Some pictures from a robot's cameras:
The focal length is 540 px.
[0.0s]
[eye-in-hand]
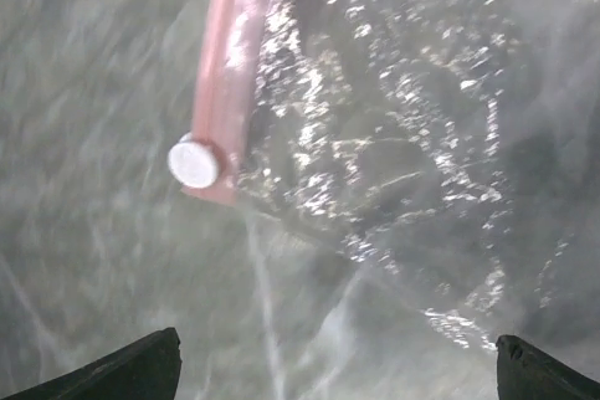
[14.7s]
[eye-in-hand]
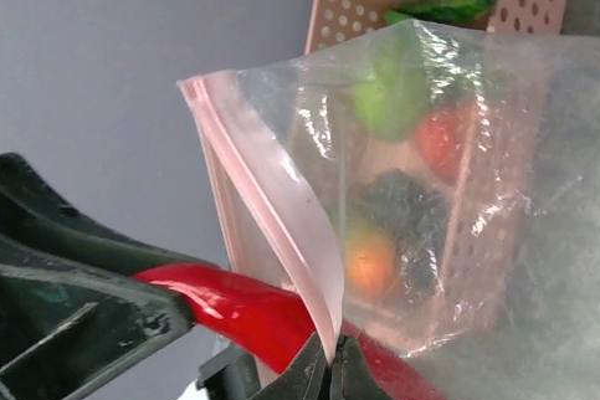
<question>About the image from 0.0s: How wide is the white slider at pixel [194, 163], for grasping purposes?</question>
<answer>~1.7 centimeters</answer>
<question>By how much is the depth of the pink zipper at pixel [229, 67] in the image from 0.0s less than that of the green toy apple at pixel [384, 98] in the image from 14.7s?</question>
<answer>18.2 centimeters</answer>
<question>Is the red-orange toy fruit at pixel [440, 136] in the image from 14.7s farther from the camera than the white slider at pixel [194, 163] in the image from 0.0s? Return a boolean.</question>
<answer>true</answer>
